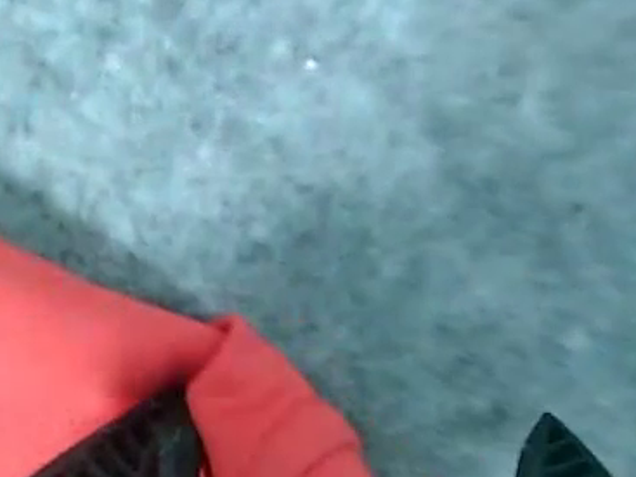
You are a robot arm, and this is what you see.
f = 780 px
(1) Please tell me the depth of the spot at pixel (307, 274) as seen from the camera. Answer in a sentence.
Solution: The camera sees the spot at pixel (307, 274) at a depth of 4.4 in.
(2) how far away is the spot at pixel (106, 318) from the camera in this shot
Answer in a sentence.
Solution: The camera is separated from the spot at pixel (106, 318) by 4.1 in.
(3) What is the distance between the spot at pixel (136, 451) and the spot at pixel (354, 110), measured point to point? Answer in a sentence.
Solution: A straight line from the spot at pixel (136, 451) to the spot at pixel (354, 110) would be 2.2 in long.
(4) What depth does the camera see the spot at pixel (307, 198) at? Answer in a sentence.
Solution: The distance between the lens and the spot at pixel (307, 198) is 4.3 in.
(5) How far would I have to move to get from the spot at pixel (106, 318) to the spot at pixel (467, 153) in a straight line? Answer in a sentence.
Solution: The spot at pixel (467, 153) lies at a distance from the spot at pixel (106, 318) of about 2.1 in.
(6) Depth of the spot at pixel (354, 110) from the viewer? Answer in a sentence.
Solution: The scene depth at the spot at pixel (354, 110) is 4.2 in.
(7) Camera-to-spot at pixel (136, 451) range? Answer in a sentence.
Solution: The camera is separated from the spot at pixel (136, 451) by 4.2 in.
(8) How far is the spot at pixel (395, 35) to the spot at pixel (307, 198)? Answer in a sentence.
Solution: Measured in 3D, the distance from the spot at pixel (395, 35) to the spot at pixel (307, 198) is 0.9 in.
